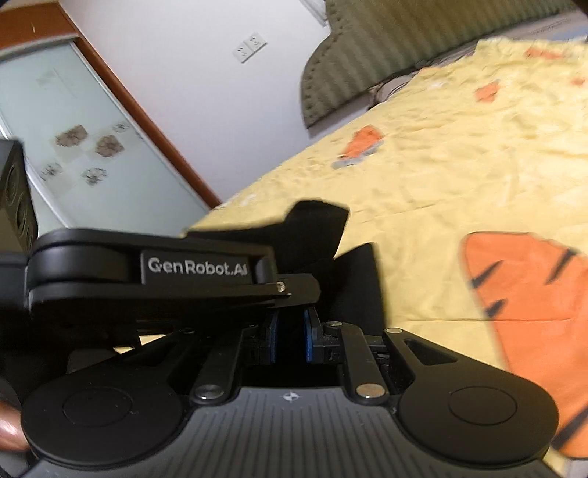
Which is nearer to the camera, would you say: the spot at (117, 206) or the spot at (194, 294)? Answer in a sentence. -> The nearer one is the spot at (194, 294).
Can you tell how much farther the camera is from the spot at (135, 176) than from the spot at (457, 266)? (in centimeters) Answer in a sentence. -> It's 113.0cm deeper.
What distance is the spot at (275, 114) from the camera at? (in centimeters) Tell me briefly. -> Looks like 133.1cm.
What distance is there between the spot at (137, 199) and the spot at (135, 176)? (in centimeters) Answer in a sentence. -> It comes to 15.1cm.
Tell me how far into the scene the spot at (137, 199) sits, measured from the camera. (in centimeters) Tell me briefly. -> 126.1cm or so.
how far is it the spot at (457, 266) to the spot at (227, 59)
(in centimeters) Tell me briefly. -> Just about 149.4cm.
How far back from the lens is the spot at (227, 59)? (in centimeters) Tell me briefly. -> Somewhere near 117.9cm.
